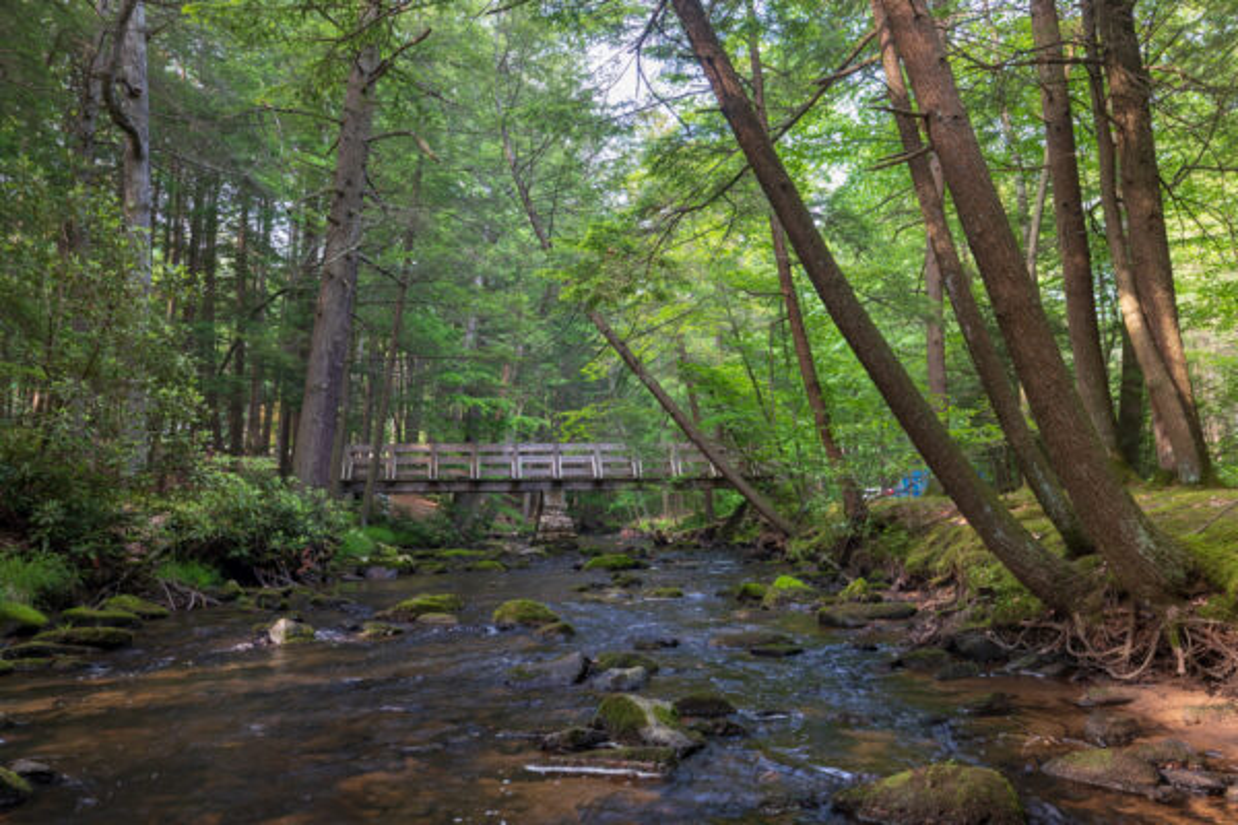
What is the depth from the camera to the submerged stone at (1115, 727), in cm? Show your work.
Edge pixels: (1082, 728), (1140, 731)
Physical size across the view ≈ 29.4 cm
Size in the image = √((1140 - 1082)² + (731 - 728)²) = 58 px
Focal length ≈ 710 px
Distance = focal length × physical size / size in the image = 710 × 29.4 / 58 = 359.9 cm
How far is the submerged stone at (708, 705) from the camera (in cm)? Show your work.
Edge pixels: (673, 706), (734, 706)
Physical size across the view ≈ 37.9 cm
Size in the image = 734 - 673 = 61 px
Distance = focal length × physical size / size in the image = 710 × 37.9 / 61 = 441.1 cm
